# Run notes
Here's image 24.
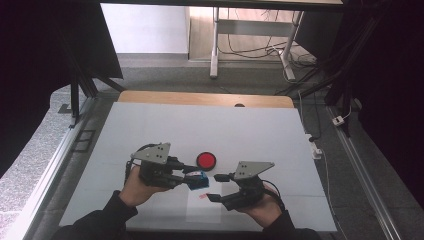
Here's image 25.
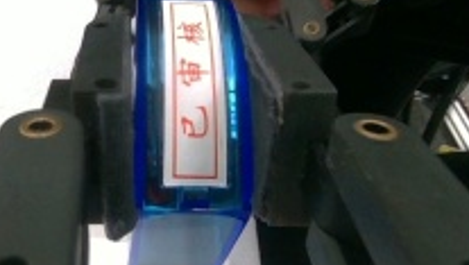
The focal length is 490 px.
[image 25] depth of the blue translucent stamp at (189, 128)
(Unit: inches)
3.9 inches
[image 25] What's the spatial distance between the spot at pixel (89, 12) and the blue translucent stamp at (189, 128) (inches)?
14.3 inches
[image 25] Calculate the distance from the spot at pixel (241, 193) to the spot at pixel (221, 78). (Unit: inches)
0.9 inches
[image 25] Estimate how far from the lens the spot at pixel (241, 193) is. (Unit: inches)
3.9 inches
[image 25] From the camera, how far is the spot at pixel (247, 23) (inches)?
4.5 inches
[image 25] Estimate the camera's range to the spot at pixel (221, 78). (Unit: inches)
4.0 inches
